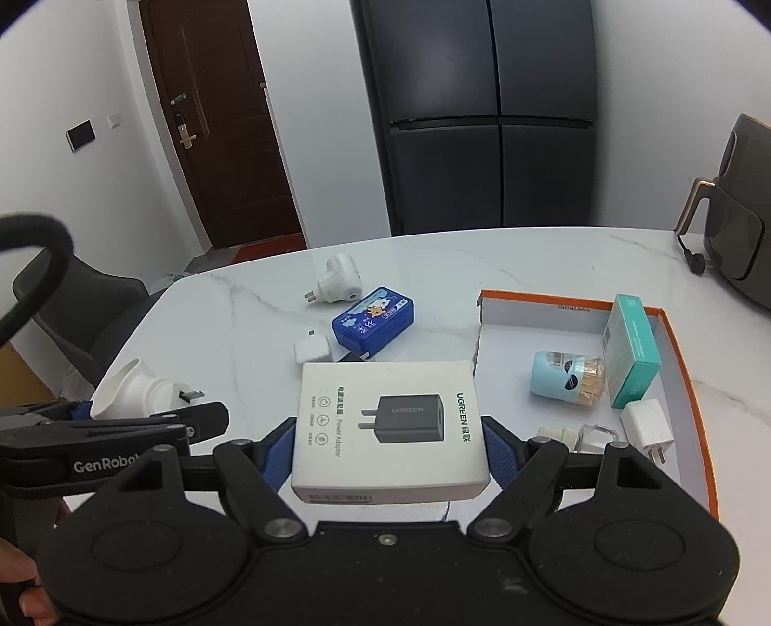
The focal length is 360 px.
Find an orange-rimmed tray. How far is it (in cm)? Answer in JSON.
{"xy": [689, 396], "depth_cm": 25.3}
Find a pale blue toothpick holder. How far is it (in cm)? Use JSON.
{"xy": [566, 381], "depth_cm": 30.0}
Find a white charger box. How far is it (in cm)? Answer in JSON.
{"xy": [388, 424], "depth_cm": 12.6}
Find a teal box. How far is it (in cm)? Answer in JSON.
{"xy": [631, 352], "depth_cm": 27.1}
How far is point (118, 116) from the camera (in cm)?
136.6
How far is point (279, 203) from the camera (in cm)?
219.3
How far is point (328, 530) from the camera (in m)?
0.056
